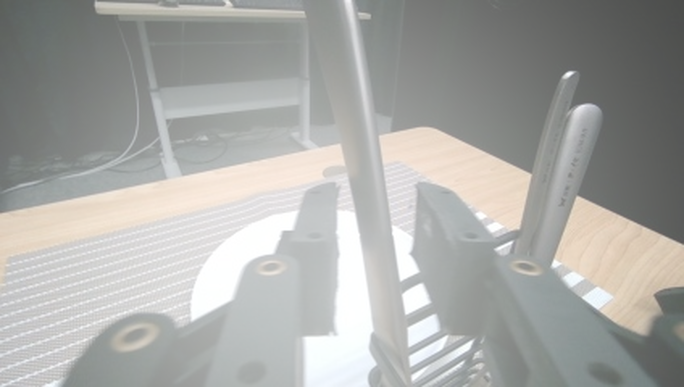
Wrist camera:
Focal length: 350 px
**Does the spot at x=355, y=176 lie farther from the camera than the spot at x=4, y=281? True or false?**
False.

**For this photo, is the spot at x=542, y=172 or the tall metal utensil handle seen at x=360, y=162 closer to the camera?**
The tall metal utensil handle seen at x=360, y=162, I think.

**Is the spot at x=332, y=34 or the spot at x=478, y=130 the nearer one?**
The nearer one is the spot at x=332, y=34.

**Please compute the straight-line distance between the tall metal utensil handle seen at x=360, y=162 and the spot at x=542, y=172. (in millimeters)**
I get 86 mm.

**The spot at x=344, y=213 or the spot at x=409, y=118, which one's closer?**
Pretty sure it's the spot at x=344, y=213.

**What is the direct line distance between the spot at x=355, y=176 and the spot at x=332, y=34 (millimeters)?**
roughly 31 mm

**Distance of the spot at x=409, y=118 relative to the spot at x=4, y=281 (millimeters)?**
~1394 mm

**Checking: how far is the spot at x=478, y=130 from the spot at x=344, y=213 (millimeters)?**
The distance is about 1207 mm.

